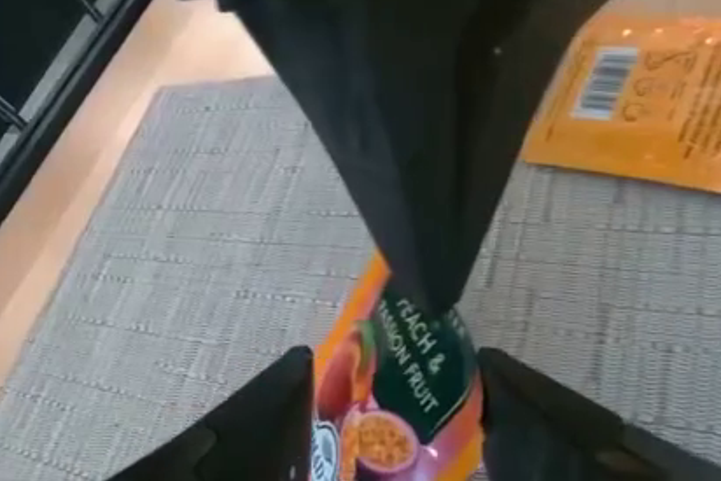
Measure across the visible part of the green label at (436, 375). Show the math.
True size ≈ 2.2 cm
Endpoints: (376, 353), (470, 388)
Size in the image = √((470 − 376)² + (388 − 353)²) = 100 px
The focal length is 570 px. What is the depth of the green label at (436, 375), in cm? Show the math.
Depth = focal length × true size ÷ size in the image = 570 × 2.2 ÷ 100 = 12.5 cm
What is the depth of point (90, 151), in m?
0.296
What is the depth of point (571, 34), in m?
0.102
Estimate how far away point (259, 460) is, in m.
0.067
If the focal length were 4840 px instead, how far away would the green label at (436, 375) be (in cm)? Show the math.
Depth = focal length × true size ÷ size in the image = 4840 × 2.2 ÷ 100 = 106.5 cm
